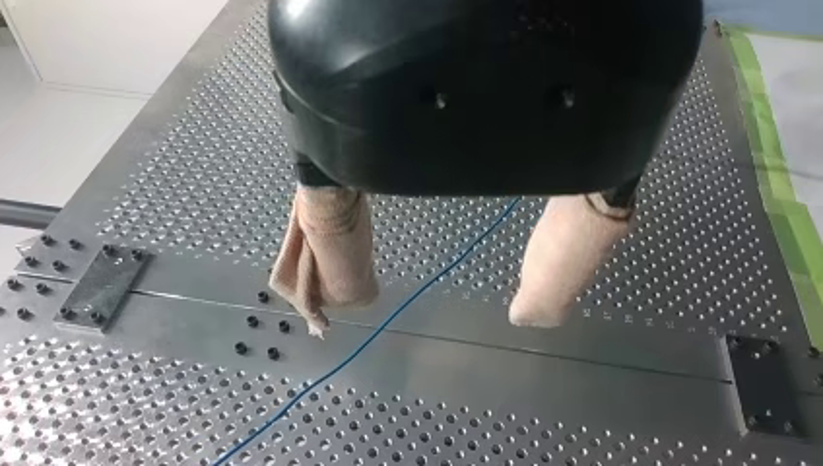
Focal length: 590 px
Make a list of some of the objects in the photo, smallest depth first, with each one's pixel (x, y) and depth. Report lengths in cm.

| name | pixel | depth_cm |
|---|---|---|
| metal plate | [94, 301] | 56.2 |
| green tape | [800, 245] | 65.5 |

